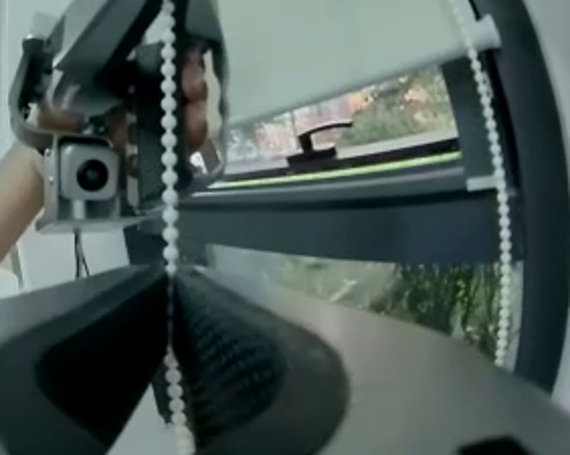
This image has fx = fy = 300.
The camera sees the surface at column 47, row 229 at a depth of 150 millimetres.
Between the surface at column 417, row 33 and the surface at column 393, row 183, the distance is 143 millimetres.
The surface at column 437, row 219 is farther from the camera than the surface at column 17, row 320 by 260 millimetres.
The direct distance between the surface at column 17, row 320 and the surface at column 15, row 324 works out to 2 millimetres.
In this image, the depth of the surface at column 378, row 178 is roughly 335 millimetres.
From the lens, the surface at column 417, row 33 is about 235 millimetres away.
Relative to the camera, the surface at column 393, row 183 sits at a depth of 321 millimetres.
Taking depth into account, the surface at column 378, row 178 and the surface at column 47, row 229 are 307 millimetres apart.
